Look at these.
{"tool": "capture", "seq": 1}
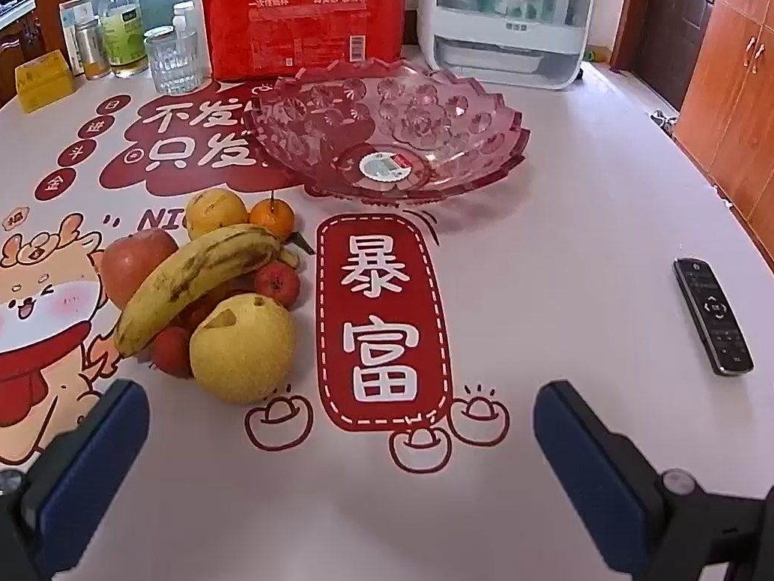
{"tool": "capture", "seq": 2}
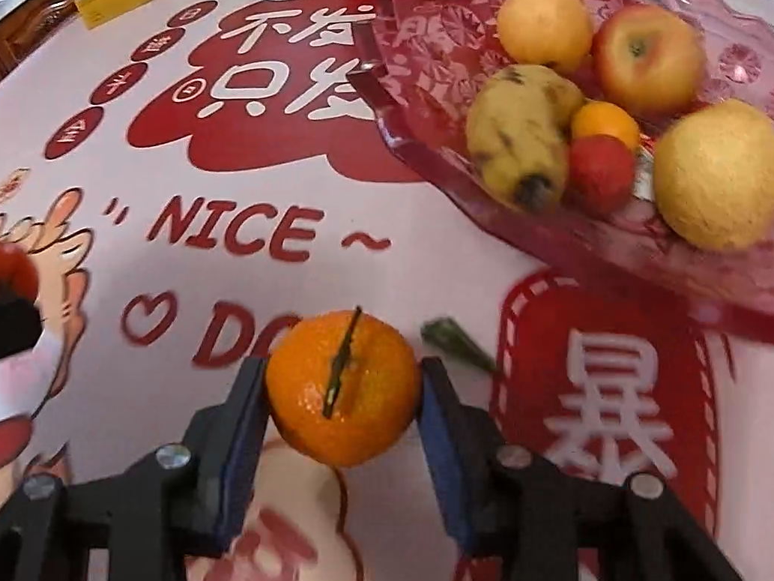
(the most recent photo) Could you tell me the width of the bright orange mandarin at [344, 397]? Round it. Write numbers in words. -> Four centimetres
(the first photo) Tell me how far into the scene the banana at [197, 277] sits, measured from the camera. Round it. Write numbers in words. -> Thirty centimetres
